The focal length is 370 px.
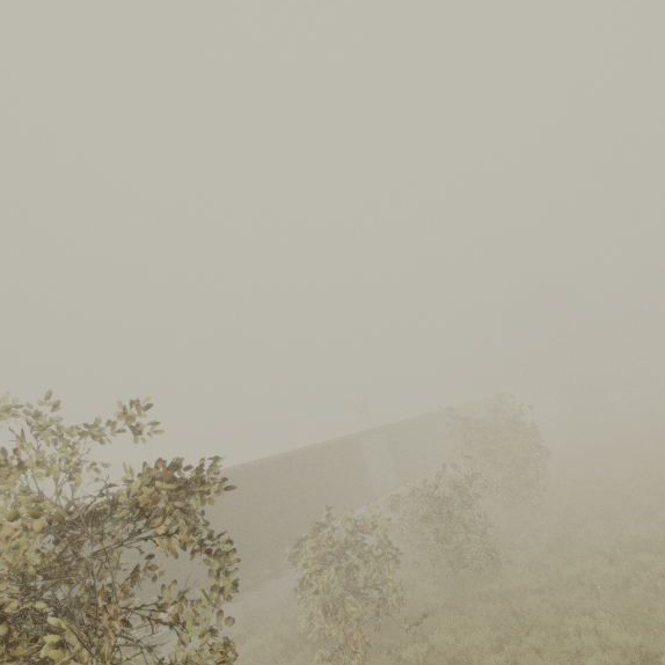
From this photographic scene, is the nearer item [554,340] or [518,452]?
[518,452]

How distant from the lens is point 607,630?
7837mm

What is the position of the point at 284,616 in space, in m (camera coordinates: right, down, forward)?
(-1.72, 10.12, 12.91)

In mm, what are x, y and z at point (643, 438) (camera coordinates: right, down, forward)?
(20498, 7089, 24779)

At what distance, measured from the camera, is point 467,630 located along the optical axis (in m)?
8.95

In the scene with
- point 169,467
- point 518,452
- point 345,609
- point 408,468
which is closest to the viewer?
point 169,467

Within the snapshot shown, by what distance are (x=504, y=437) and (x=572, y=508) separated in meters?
3.69

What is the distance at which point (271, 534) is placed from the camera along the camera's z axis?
16.1m

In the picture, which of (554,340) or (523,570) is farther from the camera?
(554,340)

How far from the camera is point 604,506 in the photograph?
14348mm

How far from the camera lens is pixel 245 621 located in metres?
12.7

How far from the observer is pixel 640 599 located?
802 cm

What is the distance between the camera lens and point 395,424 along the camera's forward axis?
26365mm

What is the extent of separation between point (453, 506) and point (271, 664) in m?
6.94

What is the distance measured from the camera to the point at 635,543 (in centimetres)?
1119

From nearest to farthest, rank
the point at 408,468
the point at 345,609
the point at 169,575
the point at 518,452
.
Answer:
the point at 345,609
the point at 169,575
the point at 518,452
the point at 408,468

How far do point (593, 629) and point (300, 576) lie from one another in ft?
36.2

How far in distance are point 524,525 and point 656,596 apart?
706 centimetres

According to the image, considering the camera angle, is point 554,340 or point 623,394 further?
point 623,394

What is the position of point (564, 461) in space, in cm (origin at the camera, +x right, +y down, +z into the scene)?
(1542, 869, 2485)
